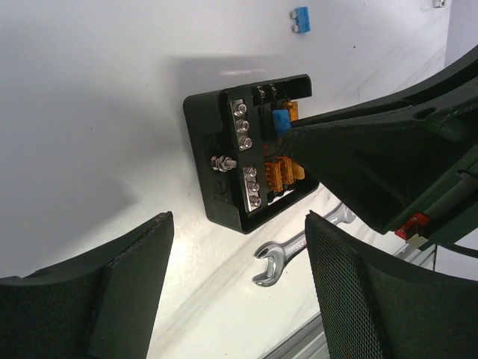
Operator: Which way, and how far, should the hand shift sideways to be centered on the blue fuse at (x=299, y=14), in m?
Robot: 0.055m to the right.
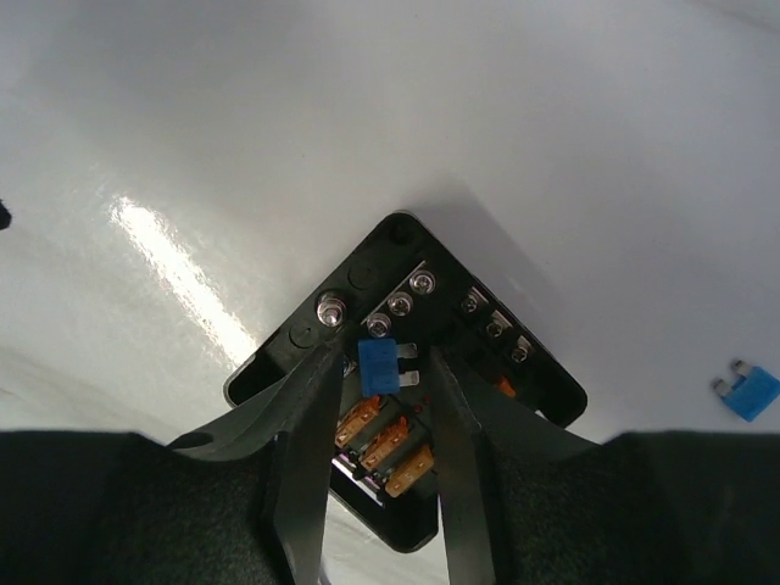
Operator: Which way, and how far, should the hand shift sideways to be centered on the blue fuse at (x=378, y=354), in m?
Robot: 0.001m to the right.
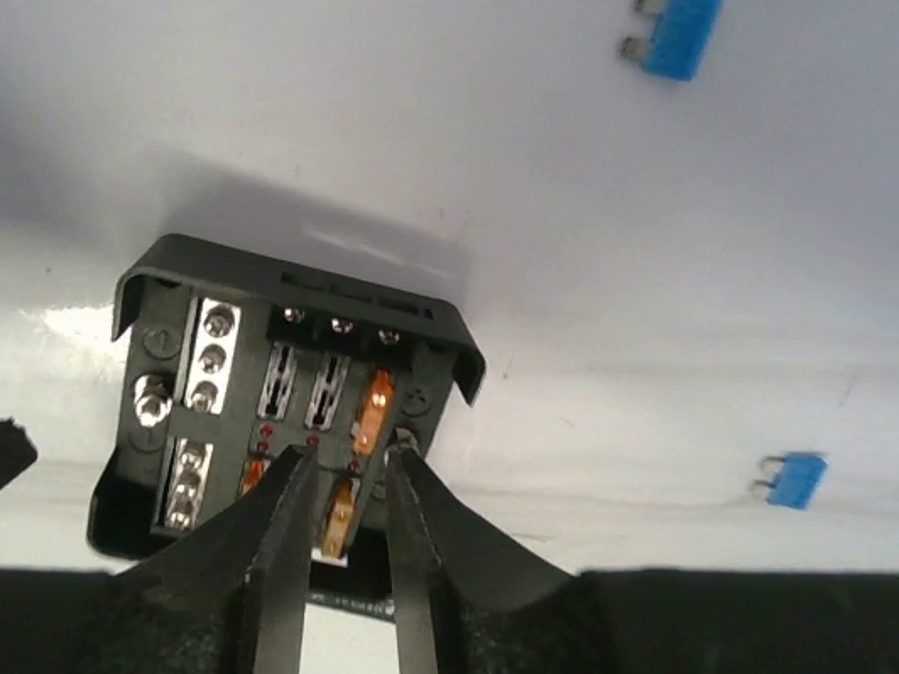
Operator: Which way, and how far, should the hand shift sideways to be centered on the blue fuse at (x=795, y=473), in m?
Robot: 0.147m to the right.
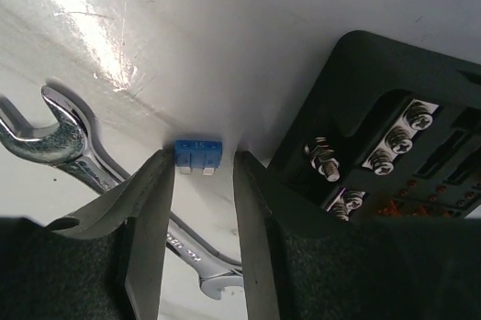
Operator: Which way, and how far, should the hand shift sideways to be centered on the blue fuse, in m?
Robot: 0.002m to the right.
